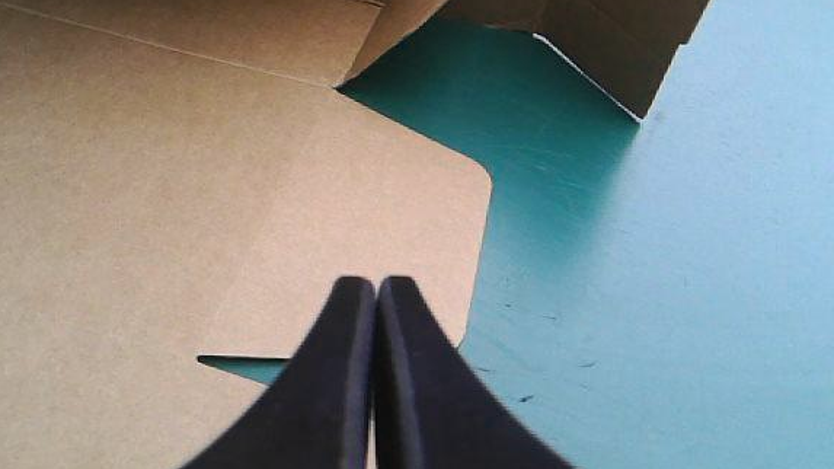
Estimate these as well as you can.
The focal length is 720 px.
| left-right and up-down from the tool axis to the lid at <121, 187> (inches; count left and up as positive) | [4.7, -2.8] |
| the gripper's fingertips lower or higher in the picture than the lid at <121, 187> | lower |
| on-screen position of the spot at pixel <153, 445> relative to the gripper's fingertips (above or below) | below |
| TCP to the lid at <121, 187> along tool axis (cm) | 21.1 |
